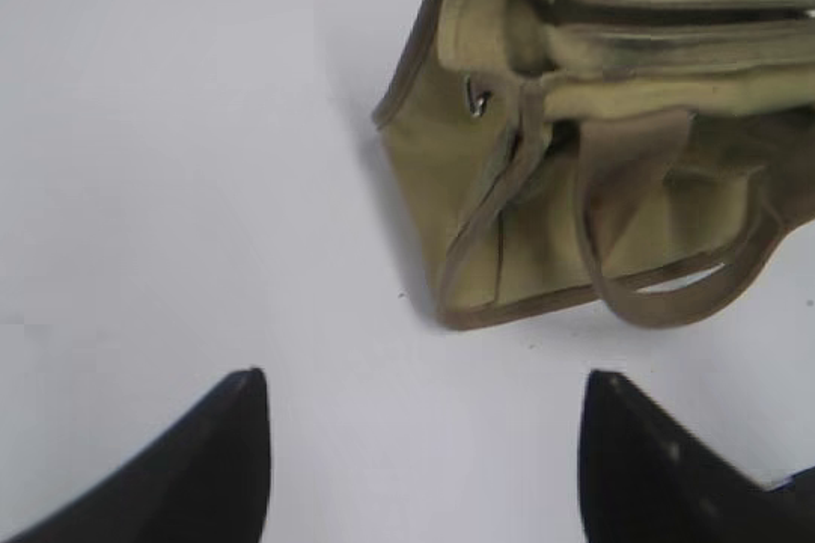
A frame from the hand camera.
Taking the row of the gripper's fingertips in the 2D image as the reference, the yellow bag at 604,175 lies above it.
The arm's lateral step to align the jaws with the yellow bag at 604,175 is 6.4 cm right.
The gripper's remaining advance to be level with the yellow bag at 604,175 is 14.9 cm.
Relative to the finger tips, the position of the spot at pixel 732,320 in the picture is higher.
